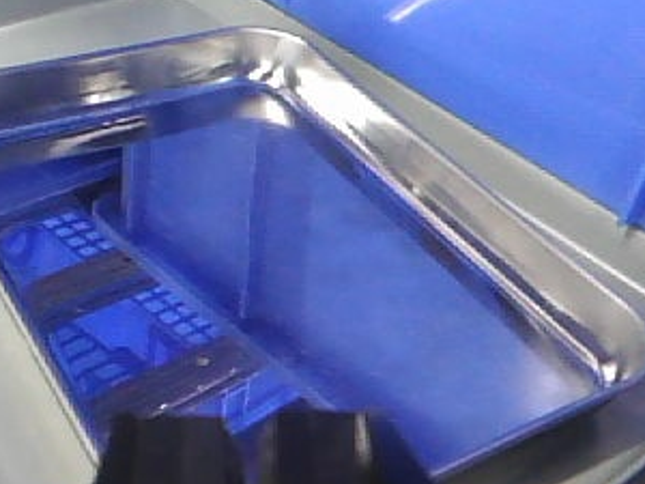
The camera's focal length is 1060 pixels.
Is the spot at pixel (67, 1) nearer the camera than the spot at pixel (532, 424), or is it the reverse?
spot at pixel (532, 424)

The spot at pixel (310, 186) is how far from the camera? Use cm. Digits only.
42.8

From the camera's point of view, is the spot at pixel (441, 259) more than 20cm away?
Yep.

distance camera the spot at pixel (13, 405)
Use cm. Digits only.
30.6

